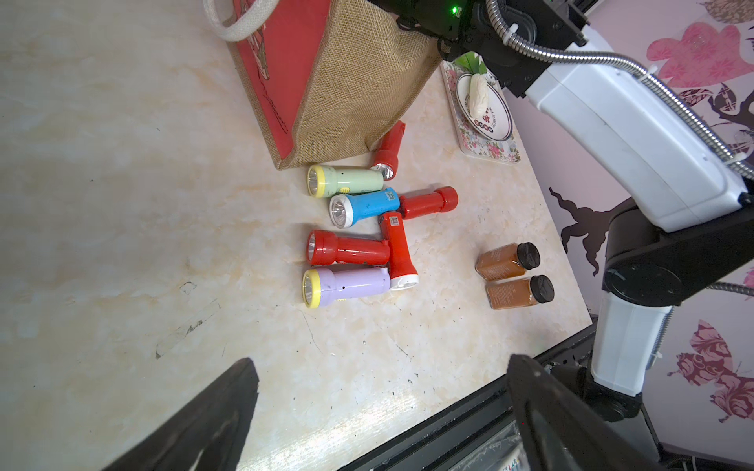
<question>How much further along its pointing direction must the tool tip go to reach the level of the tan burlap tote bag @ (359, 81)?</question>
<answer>288 millimeters.</answer>
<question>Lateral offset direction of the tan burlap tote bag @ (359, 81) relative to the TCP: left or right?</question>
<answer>Left.</answer>
